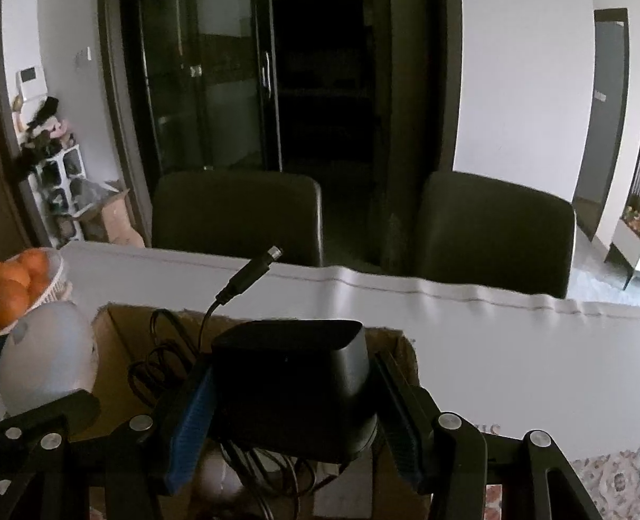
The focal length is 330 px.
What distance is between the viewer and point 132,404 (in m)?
0.239

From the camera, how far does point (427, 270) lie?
2.138 feet

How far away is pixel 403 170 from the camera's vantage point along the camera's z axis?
56.65 inches

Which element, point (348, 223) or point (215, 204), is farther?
point (348, 223)

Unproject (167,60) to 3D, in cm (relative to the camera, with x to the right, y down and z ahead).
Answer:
(-68.6, -94.4, 118.9)

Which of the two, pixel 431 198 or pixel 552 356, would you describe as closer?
pixel 552 356

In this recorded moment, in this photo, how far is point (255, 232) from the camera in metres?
0.573

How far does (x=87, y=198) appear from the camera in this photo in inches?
53.50

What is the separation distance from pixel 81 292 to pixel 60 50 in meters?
1.650

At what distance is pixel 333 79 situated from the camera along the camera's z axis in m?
1.365

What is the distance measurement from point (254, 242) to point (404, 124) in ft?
3.476

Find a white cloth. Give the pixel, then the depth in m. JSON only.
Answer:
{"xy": [500, 334], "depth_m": 0.392}

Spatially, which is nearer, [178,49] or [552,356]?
[552,356]

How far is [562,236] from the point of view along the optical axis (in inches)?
21.66

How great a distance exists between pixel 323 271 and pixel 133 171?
1.420 m

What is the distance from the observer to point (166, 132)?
1404 millimetres

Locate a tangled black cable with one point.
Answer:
[231,297]

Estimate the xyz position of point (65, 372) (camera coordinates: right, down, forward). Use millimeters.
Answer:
(-109, 48, 102)

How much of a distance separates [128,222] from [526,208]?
177.3cm
